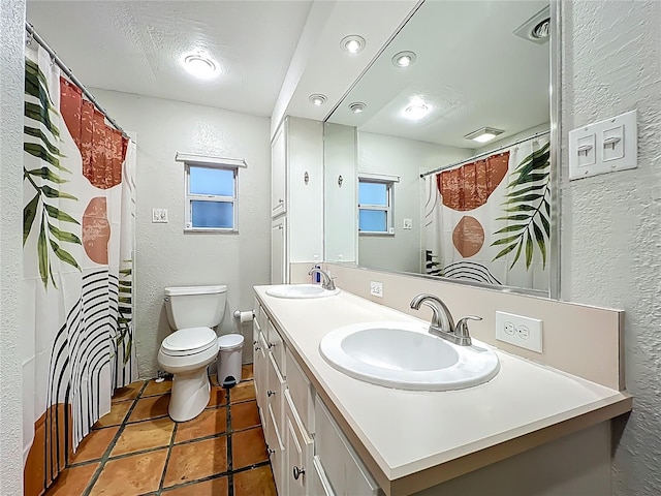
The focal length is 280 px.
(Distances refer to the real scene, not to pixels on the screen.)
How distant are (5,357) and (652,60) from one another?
150 centimetres

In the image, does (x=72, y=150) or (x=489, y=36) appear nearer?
(x=489, y=36)

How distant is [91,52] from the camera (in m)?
1.74

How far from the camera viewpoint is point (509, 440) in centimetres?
45

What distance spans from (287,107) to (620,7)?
5.57 feet

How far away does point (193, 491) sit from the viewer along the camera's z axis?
126 cm

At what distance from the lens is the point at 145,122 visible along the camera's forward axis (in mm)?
2234

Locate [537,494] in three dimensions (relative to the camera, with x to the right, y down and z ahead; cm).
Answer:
(38, 45, 52)

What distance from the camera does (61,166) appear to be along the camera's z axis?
1.27 metres

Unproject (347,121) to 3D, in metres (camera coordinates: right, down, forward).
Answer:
(0.11, -0.84, 1.88)

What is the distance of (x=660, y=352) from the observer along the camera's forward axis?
54cm

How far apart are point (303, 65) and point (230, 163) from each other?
1.17m

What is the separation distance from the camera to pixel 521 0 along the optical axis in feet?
2.78

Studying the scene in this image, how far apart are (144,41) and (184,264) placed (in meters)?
1.50

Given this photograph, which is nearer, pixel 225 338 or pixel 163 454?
pixel 163 454

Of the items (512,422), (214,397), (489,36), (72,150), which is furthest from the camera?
(214,397)

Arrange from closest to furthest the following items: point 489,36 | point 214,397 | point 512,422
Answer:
point 512,422
point 489,36
point 214,397

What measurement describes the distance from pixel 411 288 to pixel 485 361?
1.64ft

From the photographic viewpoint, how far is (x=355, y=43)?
1339 mm

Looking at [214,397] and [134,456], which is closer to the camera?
[134,456]

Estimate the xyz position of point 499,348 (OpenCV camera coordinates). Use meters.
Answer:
(0.48, 0.29, 0.81)

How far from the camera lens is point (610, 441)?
60 centimetres

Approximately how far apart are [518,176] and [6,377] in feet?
4.72
